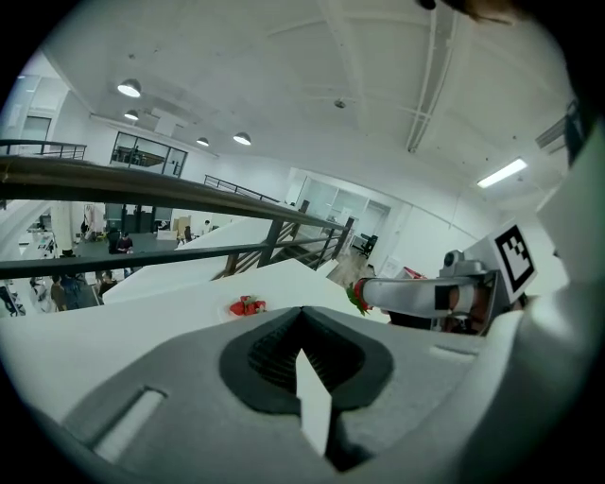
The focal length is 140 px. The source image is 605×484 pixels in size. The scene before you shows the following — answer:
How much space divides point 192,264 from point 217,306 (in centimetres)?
214.8

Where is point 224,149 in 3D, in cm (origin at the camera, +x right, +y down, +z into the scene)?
(-345.9, -397.0, 531.2)

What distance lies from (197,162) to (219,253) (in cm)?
777.8

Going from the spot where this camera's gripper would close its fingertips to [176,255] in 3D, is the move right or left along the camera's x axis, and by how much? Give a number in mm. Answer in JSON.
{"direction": "left", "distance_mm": 413}

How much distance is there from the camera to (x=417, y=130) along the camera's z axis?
2071mm

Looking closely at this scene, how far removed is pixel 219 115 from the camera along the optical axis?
371.9cm

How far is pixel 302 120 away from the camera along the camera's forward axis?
3.62m

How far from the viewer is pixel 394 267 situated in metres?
2.74

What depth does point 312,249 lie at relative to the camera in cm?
433.9

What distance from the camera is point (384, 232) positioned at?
4.77m

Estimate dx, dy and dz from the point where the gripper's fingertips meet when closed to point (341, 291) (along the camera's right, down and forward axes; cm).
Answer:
(18.6, 20.8, 55.1)

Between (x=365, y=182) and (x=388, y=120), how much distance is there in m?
1.59

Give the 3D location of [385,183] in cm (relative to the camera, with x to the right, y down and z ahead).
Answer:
(207.6, -136.7, 314.1)

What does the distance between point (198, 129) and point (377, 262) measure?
9020 mm

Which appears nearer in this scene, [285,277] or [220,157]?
[285,277]

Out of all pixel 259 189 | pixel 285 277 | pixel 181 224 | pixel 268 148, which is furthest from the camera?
pixel 181 224

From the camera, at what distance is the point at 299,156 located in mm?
4051

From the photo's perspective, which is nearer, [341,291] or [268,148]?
[341,291]

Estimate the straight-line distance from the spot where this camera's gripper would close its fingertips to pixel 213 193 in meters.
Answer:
0.44

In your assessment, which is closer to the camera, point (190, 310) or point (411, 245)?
point (190, 310)

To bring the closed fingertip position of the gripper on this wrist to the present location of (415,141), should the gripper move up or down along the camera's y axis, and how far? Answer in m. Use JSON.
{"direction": "up", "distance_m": 2.248}

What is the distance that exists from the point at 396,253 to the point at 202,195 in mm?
3837

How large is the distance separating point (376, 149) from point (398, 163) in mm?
662

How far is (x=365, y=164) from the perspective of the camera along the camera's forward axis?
10.845 feet

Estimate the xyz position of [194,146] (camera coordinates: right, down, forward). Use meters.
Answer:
(-4.743, -4.041, 4.745)

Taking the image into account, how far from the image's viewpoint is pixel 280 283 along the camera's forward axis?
0.54m

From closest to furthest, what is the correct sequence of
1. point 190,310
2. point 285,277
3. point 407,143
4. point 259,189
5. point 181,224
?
point 190,310, point 285,277, point 407,143, point 259,189, point 181,224
